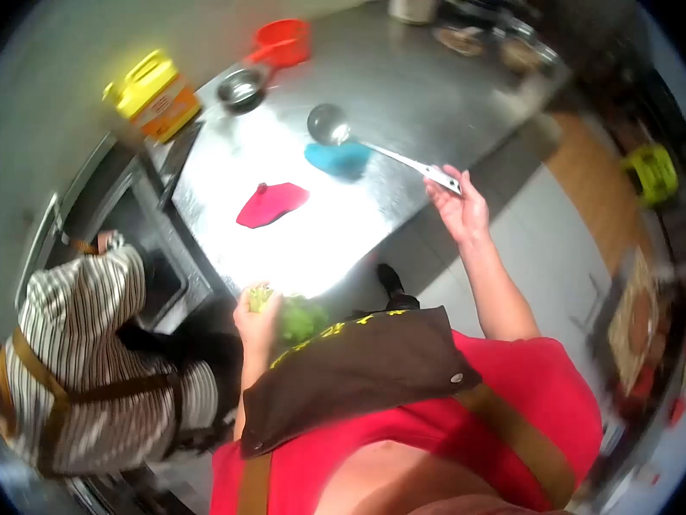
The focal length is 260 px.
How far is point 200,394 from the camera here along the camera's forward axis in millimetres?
462

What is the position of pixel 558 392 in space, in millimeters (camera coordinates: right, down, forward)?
(189, 114, 147)

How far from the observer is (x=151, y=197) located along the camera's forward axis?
611mm

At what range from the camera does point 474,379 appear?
0.19 m

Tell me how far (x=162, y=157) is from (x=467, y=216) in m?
0.83

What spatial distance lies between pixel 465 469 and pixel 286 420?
17.3 cm

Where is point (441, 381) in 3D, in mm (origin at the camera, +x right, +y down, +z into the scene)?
(89, 109, 203)

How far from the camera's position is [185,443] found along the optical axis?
0.39 m

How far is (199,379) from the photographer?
0.48 metres

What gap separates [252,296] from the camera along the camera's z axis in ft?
1.25

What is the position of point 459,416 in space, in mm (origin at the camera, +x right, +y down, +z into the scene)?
(92, 122, 163)

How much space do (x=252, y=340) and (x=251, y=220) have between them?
315 mm

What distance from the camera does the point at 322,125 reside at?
0.45m

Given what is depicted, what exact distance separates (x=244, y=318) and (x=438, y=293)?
3.470ft

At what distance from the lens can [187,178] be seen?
0.61 meters

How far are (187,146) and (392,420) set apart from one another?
0.81m

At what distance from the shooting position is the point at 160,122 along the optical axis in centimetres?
55.4
